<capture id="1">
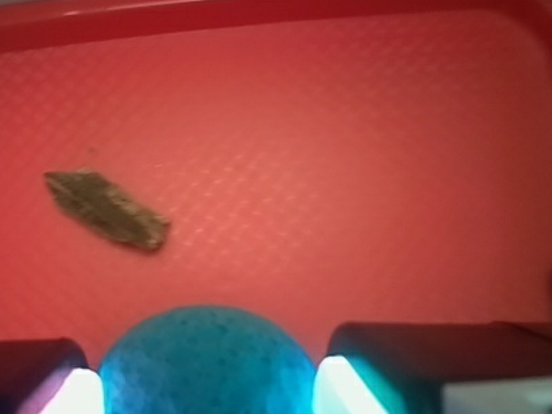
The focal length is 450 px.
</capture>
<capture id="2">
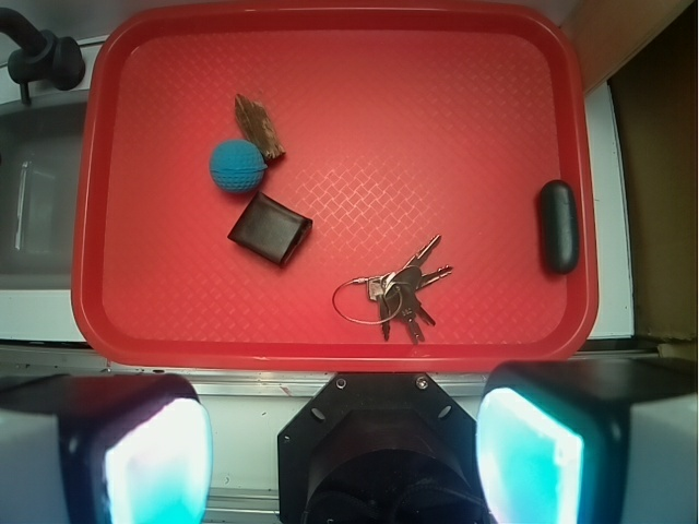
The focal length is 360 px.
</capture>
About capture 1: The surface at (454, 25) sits 26.1 centimetres from the camera.
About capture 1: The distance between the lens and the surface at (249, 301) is 22.6 centimetres.
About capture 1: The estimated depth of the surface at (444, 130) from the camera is 25.3 centimetres.
